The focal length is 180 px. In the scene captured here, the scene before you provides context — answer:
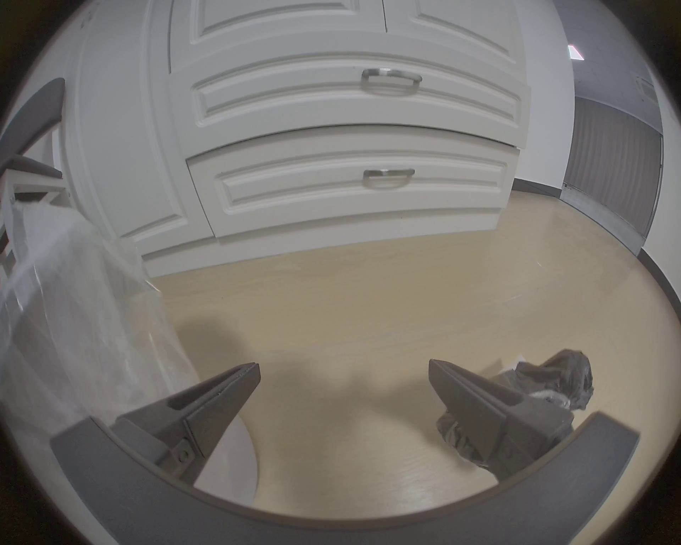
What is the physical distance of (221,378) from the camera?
6.3 cm

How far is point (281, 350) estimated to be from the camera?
0.811 ft

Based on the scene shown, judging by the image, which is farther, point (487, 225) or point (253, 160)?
point (487, 225)

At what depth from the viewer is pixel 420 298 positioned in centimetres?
30.1

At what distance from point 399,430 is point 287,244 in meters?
0.407

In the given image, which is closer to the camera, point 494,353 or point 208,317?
point 494,353

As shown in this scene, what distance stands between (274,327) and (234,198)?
267 mm

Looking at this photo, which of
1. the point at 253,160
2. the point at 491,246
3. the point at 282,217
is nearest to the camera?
the point at 253,160

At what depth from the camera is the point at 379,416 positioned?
0.173 meters

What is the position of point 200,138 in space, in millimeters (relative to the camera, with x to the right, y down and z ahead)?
(-254, -242, 235)

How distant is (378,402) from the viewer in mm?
185

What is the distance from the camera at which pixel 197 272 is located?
0.414 m

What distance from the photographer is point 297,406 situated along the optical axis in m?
0.187

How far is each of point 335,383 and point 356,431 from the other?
0.064m

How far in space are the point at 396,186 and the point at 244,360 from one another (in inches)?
16.65

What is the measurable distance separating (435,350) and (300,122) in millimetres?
413

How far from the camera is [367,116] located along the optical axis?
25.9 cm

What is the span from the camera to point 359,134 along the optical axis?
0.285 m

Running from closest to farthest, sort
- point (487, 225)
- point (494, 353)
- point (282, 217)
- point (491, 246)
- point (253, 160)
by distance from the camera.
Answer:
1. point (494, 353)
2. point (253, 160)
3. point (282, 217)
4. point (491, 246)
5. point (487, 225)

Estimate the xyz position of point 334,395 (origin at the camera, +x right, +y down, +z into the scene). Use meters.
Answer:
(-0.007, 0.147, 0.196)

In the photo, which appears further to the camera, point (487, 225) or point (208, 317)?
point (487, 225)

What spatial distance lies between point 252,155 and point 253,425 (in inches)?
16.41

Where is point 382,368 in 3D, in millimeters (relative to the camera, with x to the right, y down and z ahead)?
(54, 123, 218)
